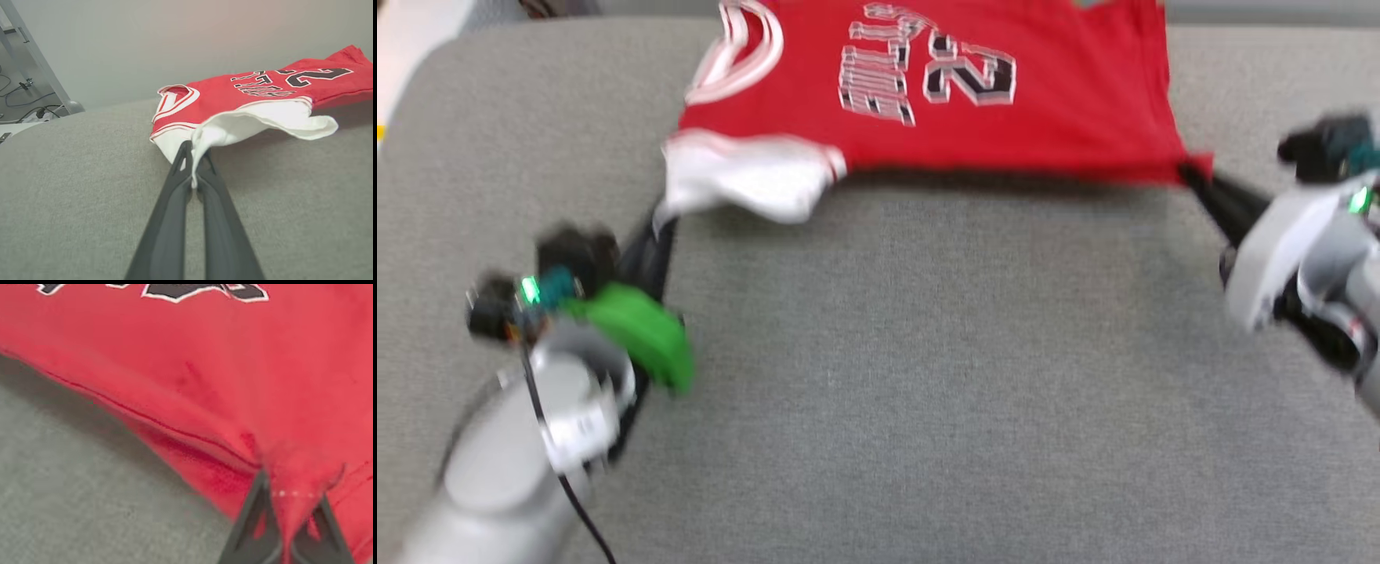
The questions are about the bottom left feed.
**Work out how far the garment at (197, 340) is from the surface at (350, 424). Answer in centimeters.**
Around 8.5 cm, point to point.

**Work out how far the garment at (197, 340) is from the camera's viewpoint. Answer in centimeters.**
It's about 22.8 cm away.

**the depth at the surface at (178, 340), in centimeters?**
I'd estimate 23.1 cm.

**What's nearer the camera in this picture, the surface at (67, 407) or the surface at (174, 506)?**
That's the surface at (174, 506).

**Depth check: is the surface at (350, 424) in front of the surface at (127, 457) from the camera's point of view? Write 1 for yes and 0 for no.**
1

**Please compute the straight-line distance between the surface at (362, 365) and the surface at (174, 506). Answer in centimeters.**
Close to 11.7 cm.

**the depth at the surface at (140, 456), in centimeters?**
I'd estimate 22.7 cm.

